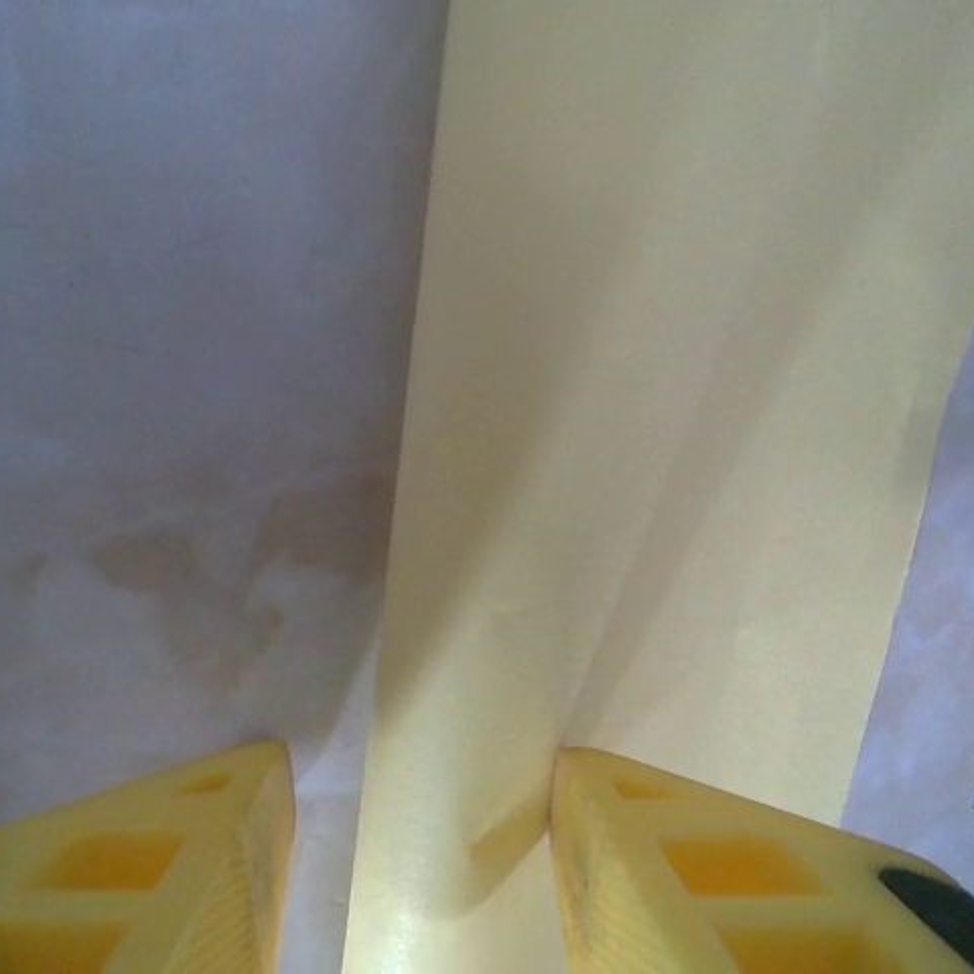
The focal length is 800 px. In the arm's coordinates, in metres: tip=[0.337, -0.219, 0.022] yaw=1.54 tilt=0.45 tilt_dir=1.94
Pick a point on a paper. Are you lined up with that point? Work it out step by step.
Paper: at (717, 224)
Going straight down, the gripper lands at: (406, 760)
Error right in the image ≈ 0.039 m
Error up in the image ≈ 0.064 m
Image right, in the arm's axes = (cos(yaw), sin(yaw)) = (cos(1.54), sin(1.54)) = (0.031, 1.000)
Image up, in the arm's axes = (-sin(yaw), cos(yaw)) = (-1.000, 0.031)
Move = error right · image right + error up · image up = 0.039 · (0.031, 1.000) + 0.064 · (-1.000, 0.031) = (-0.063, 0.041) m
Goal = tip + move = (0.337, -0.219) + (-0.063, 0.041) = (0.274, -0.178) m
Length of the move = √((-0.063)² + 0.041²) = 0.075 m
Lined up (within 0.02 m)? 0.075 ≥ 0.02, so no
